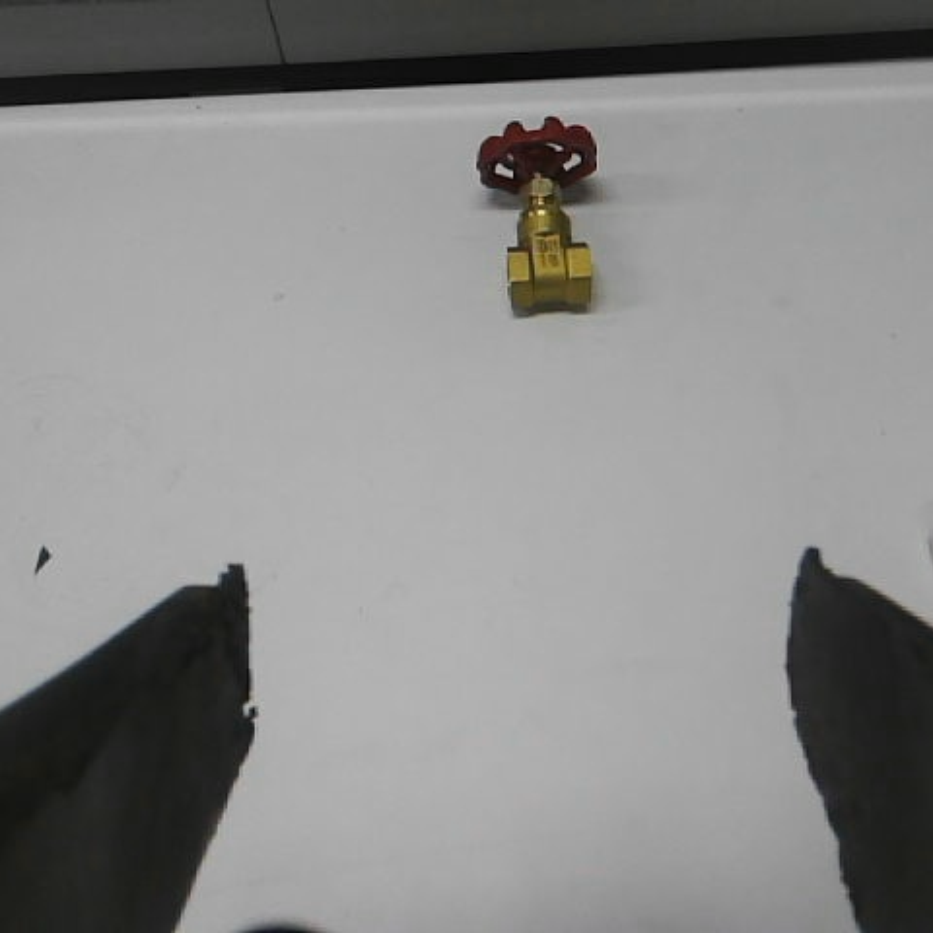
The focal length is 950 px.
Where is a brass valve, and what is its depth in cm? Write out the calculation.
Position in the image: (533, 164)
Endpoints: (537, 131), (537, 311)
Span in the image = 311 - 131 = 180 px
Actual span ≈ 7.3 cm
Distance = focal length · actual span / span in the image = 950 · 7.3 / 180 = 38.5 cm
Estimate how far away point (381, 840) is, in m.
0.311
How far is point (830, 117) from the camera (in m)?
0.451
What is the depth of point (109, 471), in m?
0.369
